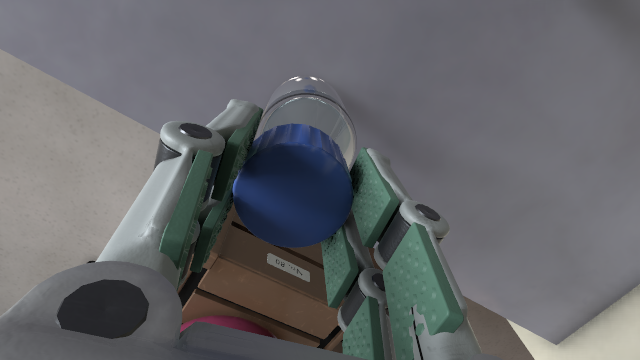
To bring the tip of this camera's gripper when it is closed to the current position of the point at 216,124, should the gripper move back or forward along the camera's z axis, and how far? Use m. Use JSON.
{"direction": "back", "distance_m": 0.033}

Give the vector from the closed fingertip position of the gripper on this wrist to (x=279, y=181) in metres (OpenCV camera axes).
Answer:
(-0.004, -0.006, -0.008)

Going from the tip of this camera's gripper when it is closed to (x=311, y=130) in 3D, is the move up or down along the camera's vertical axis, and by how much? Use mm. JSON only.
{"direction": "up", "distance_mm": 27}

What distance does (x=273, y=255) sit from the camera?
46.2 centimetres

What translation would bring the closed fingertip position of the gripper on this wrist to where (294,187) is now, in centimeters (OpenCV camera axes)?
(0.1, -0.4, -0.7)

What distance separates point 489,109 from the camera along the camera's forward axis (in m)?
0.30

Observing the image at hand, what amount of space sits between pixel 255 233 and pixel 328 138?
5.0cm

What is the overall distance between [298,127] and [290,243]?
0.160ft

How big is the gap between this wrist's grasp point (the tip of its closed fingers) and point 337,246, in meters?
0.03

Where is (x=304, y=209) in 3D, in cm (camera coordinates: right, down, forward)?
(-0.6, 1.2, 12.6)

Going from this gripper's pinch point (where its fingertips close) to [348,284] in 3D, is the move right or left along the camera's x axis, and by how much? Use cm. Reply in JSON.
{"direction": "right", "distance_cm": 2.1}

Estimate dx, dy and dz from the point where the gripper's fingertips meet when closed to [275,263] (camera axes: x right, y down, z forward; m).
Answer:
(-0.052, 0.112, 0.321)

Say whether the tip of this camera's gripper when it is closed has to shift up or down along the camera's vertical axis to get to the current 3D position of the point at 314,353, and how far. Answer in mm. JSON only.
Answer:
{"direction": "down", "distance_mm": 17}

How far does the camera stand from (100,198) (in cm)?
130.0

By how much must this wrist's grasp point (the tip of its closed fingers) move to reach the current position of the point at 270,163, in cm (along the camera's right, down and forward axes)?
(-0.7, -1.3, -1.2)

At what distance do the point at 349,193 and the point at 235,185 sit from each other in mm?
44

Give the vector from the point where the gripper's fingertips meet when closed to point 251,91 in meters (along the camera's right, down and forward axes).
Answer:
(-0.050, -0.086, 0.154)

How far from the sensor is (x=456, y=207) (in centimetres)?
34.6

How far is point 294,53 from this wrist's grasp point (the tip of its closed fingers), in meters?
0.18

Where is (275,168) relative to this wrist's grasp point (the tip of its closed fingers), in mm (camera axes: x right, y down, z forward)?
(-6, -11, -11)
